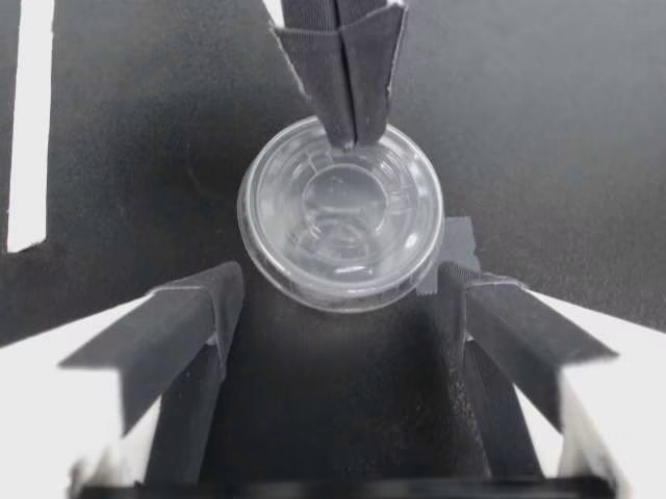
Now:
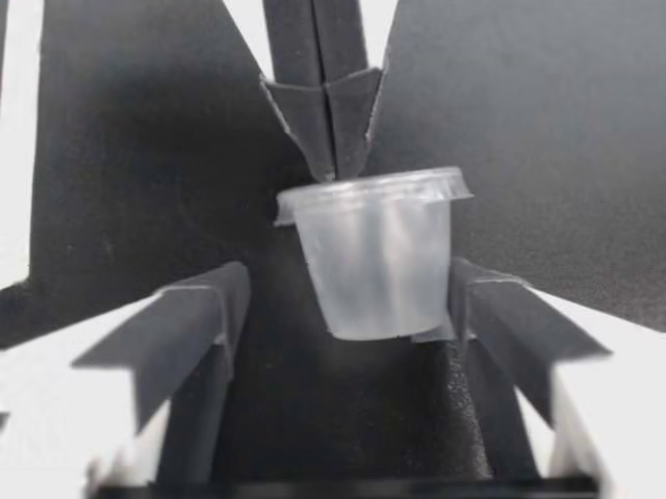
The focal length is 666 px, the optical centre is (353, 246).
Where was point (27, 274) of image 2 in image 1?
[44, 236]
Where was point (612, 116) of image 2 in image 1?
[606, 81]
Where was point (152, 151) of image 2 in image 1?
[162, 120]
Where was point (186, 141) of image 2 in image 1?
[195, 111]
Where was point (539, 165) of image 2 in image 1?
[537, 128]
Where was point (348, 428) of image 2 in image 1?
[356, 379]
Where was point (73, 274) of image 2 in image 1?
[88, 236]
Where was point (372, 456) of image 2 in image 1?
[380, 405]
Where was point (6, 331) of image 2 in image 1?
[24, 290]
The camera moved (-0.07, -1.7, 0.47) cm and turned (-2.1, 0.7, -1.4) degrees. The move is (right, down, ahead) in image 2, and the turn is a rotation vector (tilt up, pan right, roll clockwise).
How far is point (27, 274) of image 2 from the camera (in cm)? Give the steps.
In image 1: (44, 236)
Lens distortion: small
Without the rotation = (44, 236) rotated by (2.1, -0.7, 1.4) degrees = (34, 204)
Parallax in y = 204 - 274 = -70 px
Pixels from centre = 204 - 246 = -42 px
Depth = (focal length * move down - pixels from centre * move ahead) / parallax = (666 * (-1.7) - (-42) * 0.47) / (-70) = (-1132.2 - (-19.74)) / (-70) = -1112.46 / (-70) = 15.9 cm
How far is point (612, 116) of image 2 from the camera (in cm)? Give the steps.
In image 1: (606, 81)
Lens distortion: small
Without the rotation = (606, 81) rotated by (2.1, -0.7, 1.4) degrees = (603, 62)
Parallax in y = 62 - 116 = -54 px
Pixels from centre = 62 - 246 = -184 px
Depth = (focal length * move down - pixels from centre * move ahead) / parallax = (666 * (-1.7) - (-184) * 0.47) / (-54) = (-1132.2 - (-86.48)) / (-54) = -1045.72 / (-54) = 19.4 cm
